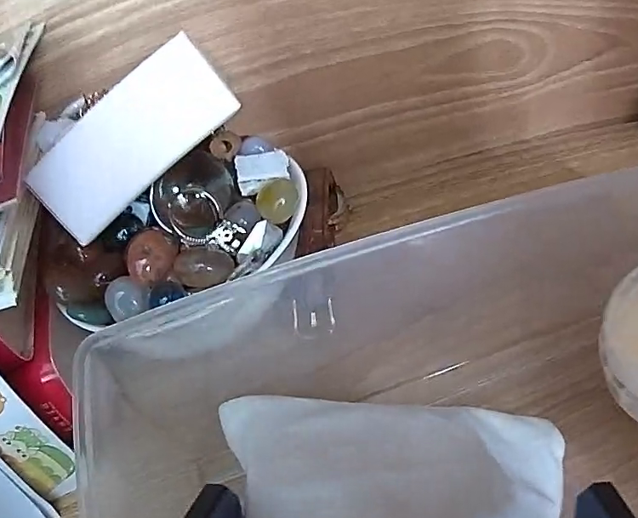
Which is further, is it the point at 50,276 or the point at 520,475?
the point at 50,276

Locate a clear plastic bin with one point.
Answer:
[207,307]

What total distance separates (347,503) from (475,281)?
0.277ft

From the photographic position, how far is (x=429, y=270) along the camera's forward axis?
15.4 cm

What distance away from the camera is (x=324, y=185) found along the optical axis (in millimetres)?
262

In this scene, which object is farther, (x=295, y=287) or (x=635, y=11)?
(x=635, y=11)

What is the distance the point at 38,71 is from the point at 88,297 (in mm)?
107

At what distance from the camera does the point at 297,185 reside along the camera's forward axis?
0.205 meters

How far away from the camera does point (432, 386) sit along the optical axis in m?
0.188

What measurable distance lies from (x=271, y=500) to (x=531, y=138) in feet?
0.880

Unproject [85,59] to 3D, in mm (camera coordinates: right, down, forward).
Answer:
(-104, -90, 201)

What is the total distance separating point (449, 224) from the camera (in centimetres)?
14.3

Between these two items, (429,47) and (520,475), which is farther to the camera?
(429,47)

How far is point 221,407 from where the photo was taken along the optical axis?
164 mm

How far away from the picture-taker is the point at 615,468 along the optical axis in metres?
0.150

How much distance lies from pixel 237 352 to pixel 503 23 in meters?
0.216

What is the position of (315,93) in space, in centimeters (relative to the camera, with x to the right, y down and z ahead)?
(-0.4, -8.1, 24.8)

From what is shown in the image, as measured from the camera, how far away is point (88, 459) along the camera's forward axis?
0.356 ft

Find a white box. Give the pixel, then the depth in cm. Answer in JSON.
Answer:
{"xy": [128, 137], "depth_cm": 16.0}
